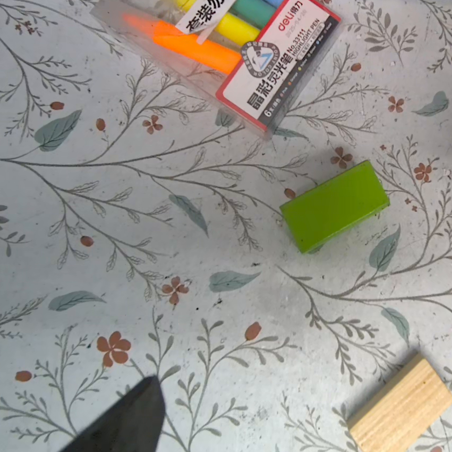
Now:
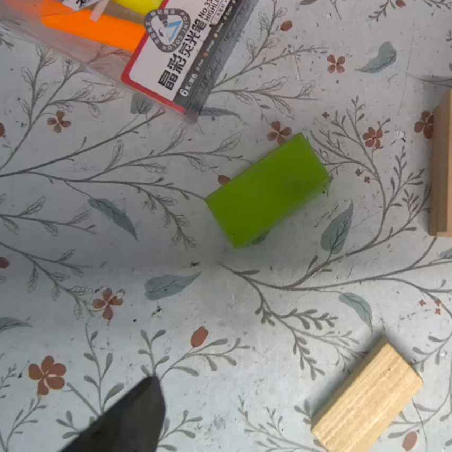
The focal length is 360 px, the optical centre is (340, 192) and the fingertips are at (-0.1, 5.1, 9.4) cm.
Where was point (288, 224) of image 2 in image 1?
[342, 239]
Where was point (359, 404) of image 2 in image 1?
[394, 412]
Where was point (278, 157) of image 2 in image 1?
[346, 179]
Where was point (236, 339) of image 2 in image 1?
[285, 338]
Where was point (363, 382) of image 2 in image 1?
[399, 391]
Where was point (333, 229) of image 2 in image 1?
[381, 249]
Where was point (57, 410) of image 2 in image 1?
[117, 383]
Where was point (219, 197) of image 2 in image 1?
[290, 208]
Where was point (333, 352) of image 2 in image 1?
[372, 362]
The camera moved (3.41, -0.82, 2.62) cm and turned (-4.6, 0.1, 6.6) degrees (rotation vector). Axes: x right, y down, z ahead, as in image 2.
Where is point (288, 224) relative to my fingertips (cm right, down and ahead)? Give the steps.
In image 1: (342, 239)
Lens distortion: small
Without the rotation = (342, 239) rotated by (4.6, -0.1, -6.6) degrees = (345, 209)
Disparity in x = 345 - 288 = 57 px
Pixels from centre = 345 - 340 = 5 px
Depth = (focal length * move right - pixels from centre * move ahead) / disparity = (360 * 3.41 - 5 * 2.62) / 57 = (1227.6 - 13.1) / 57 = 1214.5 / 57 = 21.3 cm
Right of the camera = (x - centre x) * depth / focal length = (288 - 340) * 21.3 / 360 = -3.1 cm
Down from the camera = (y - centre y) * depth / focal length = (224 - 192) * 21.3 / 360 = 1.9 cm
From the fingertips = (right, down, depth) - fingertips = (-3.1, 1.9, 21.3) - (-0.1, 5.1, 9.4) = (-3.0, -3.2, 11.9) cm
Between the fingers? no
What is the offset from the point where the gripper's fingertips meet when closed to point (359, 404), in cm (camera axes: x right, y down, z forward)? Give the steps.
In image 1: (394, 412)
Lens distortion: small
Without the rotation = (394, 412) rotated by (4.6, -0.1, -6.6) degrees = (413, 367)
Disparity in x = 413 - 359 = 54 px
Pixels from centre = 413 - 340 = 73 px
Depth = (focal length * move right - pixels from centre * move ahead) / disparity = (360 * 3.41 - 73 * 2.62) / 54 = (1227.6 - 191.26) / 54 = 1036.34 / 54 = 19.2 cm
Right of the camera ≈ 1.1 cm
Down from the camera ≈ 10.5 cm
From the fingertips = (right, down, depth) - fingertips = (1.1, 10.5, 19.2) - (-0.1, 5.1, 9.4) = (1.2, 5.4, 9.8) cm
Between the fingers? no
